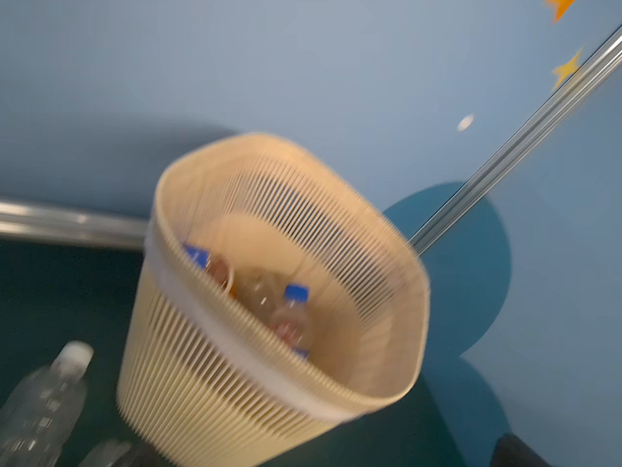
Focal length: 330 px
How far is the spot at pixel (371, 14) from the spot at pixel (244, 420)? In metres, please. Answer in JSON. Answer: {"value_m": 0.412}
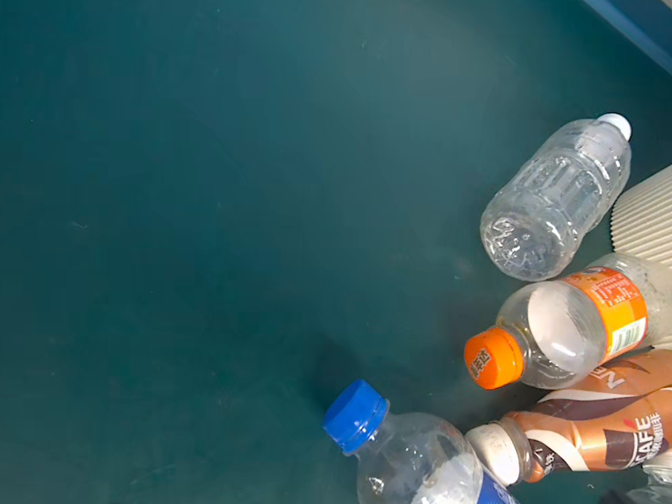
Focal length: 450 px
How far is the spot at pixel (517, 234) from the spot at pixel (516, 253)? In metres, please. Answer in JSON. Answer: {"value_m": 0.013}
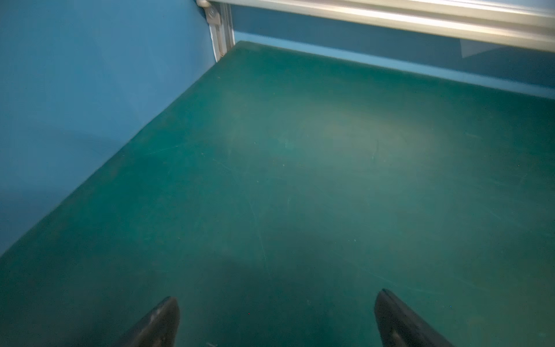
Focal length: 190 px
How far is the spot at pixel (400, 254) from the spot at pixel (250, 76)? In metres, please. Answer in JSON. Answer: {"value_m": 0.291}
